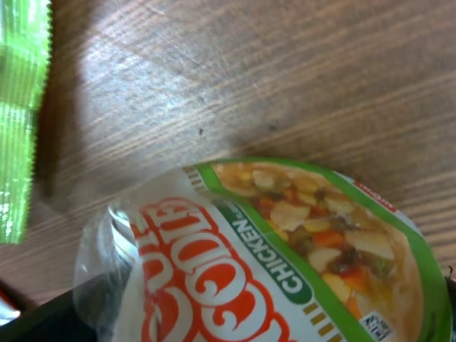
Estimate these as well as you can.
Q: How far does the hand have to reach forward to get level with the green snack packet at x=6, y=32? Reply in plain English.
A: 5cm from the fingertips.
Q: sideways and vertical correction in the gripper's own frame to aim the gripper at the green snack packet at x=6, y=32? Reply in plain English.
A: Move 9cm to the left and 7cm up.
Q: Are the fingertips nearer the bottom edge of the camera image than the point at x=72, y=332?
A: No.
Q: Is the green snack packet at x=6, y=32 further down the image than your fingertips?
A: No.
